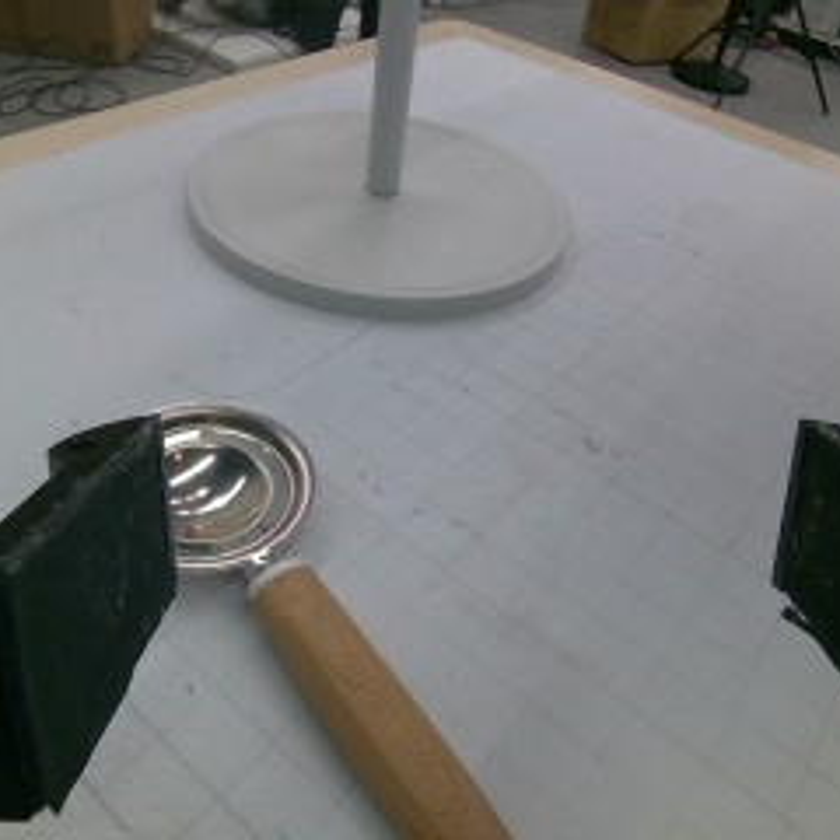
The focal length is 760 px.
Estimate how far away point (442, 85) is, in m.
0.57
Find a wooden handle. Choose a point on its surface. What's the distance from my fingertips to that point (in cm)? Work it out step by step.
Where the fingertips would meet: pixel (464, 470), depth ≈ 11.4 cm
Wooden handle: pixel (390, 743), depth ≈ 19.3 cm
Ahead = object depth − fingertip depth = 19.3 − 11.4 = 7.9 cm
Right of the fingertips ≈ -1.2 cm
Down from the fingertips ≈ 7.5 cm
Distance = √(ahead² + right² + down²) = √(7.9² + (-1.2)² + 7.5²) = 11.0 cm
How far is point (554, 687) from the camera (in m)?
0.23
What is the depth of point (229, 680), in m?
0.22
